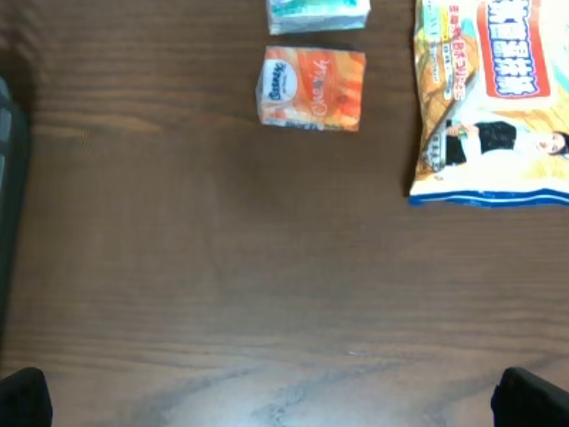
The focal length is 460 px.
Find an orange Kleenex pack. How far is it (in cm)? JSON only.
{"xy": [312, 78], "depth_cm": 32.6}
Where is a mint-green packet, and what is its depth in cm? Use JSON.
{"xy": [315, 2], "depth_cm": 33.0}
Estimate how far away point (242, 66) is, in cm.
35.7
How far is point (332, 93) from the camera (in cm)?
32.4
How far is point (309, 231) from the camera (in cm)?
34.1
